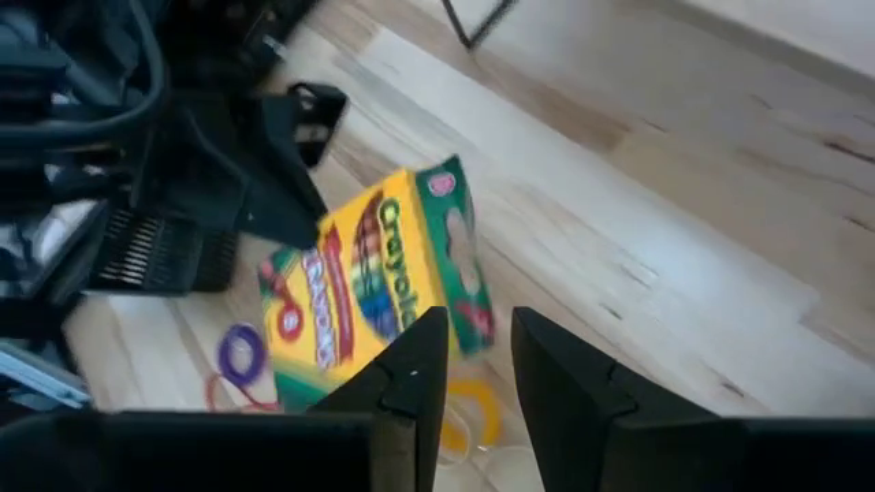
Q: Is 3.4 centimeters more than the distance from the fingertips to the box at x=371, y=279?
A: No
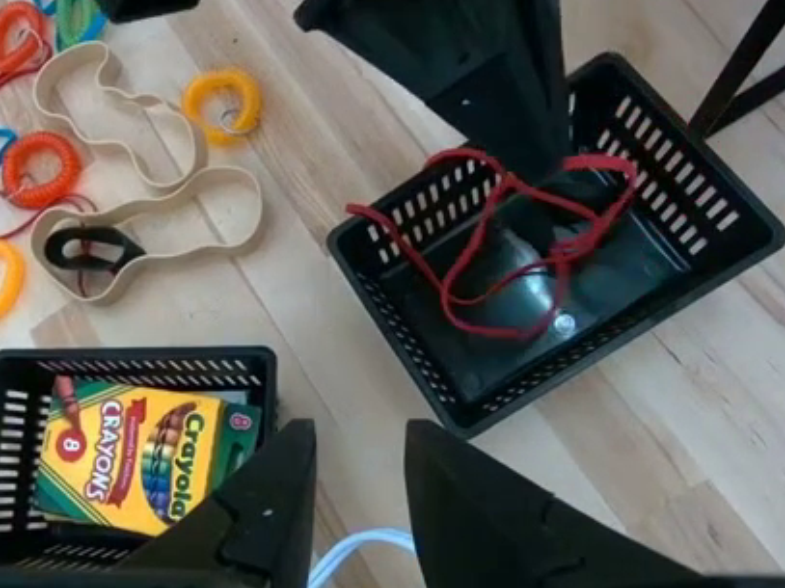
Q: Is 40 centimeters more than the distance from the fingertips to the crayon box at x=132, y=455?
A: Yes
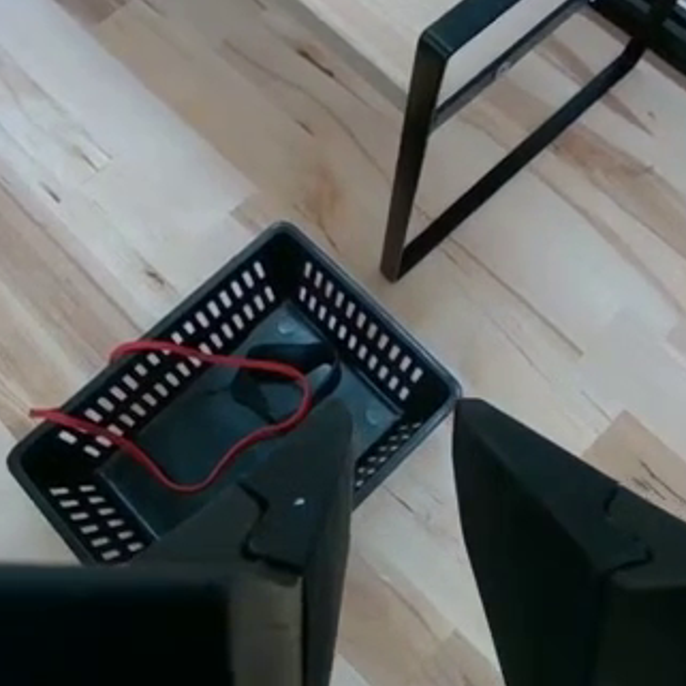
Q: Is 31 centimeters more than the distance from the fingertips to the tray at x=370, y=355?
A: Yes
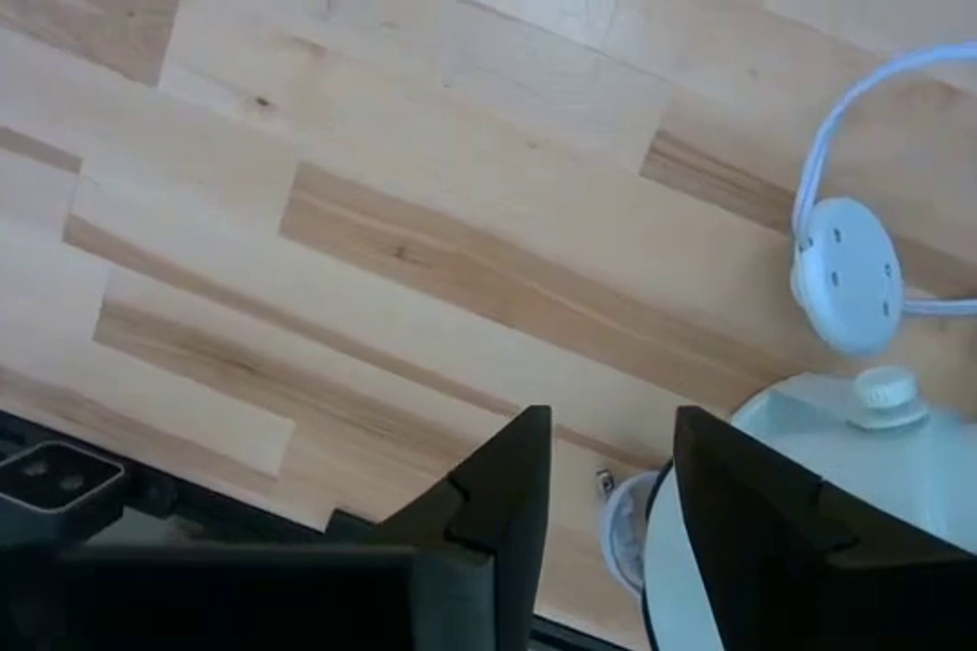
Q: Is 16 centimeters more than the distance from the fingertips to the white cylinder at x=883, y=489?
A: Yes
